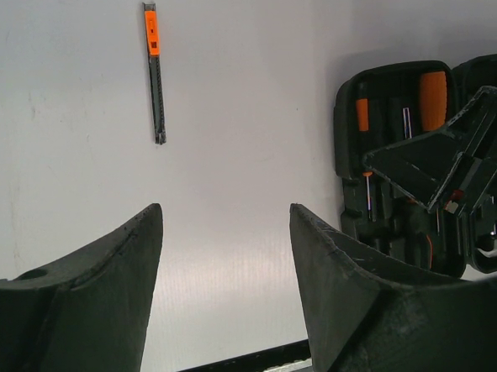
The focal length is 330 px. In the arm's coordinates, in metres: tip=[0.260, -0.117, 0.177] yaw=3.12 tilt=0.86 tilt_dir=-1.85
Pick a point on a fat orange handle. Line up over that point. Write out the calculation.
Fat orange handle: pixel (432, 81)
Where the gripper would land: (179, 181)
Gap right in the image ≈ 0.264 m
Gap up in the image ≈ 0.100 m
Image right, in the arm's axes = (cos(yaw), sin(yaw)) = (cos(3.12), sin(3.12)) = (-1.000, 0.022)
Image up, in the arm's axes = (-sin(yaw), cos(yaw)) = (-0.022, -1.000)
Move = gap right × image right + gap up × image up = 0.264 × (-1.000, 0.022) + 0.100 × (-0.022, -1.000) = (-0.266, -0.094) m
New position = tip + move = (0.260, -0.117) + (-0.266, -0.094) = (-0.006, -0.211) m
Length of the move = √((-0.266)² + (-0.094)²) = 0.282 m
Lined up before the move (within 0.02 m)? 0.282 ≥ 0.02, so no
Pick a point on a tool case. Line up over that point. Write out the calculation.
Tool case: pixel (440, 242)
Where the gripper would land: (179, 181)
Gap right in the image ≈ 0.290 m
Gap up in the image ≈ -0.078 m
Image right, in the arm's axes = (cos(yaw), sin(yaw)) = (cos(3.12), sin(3.12)) = (-1.000, 0.022)
Image up, in the arm's axes = (-sin(yaw), cos(yaw)) = (-0.022, -1.000)
Move = gap right × image right + gap up × image up = 0.290 × (-1.000, 0.022) + (-0.078) × (-0.022, -1.000) = (-0.288, 0.084) m
New position = tip + move = (0.260, -0.117) + (-0.288, 0.084) = (-0.028, -0.033) m
Length of the move = √((-0.288)² + 0.084²) = 0.300 m
Lined up before the move (within 0.02 m)? 0.300 ≥ 0.02, so no
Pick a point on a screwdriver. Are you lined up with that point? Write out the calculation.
Screwdriver: pixel (361, 103)
Where the gripper would land: (179, 181)
Gap right in the image ≈ 0.178 m
Gap up in the image ≈ 0.075 m
Image right, in the arm's axes = (cos(yaw), sin(yaw)) = (cos(3.12), sin(3.12)) = (-1.000, 0.022)
Image up, in the arm's axes = (-sin(yaw), cos(yaw)) = (-0.022, -1.000)
Move = gap right × image right + gap up × image up = 0.178 × (-1.000, 0.022) + 0.075 × (-0.022, -1.000) = (-0.180, -0.071) m
New position = tip + move = (0.260, -0.117) + (-0.180, -0.071) = (0.080, -0.188) m
Length of the move = √((-0.180)² + (-0.071)²) = 0.193 m
Lined up (within 0.02 m)? 0.193 ≥ 0.02, so no
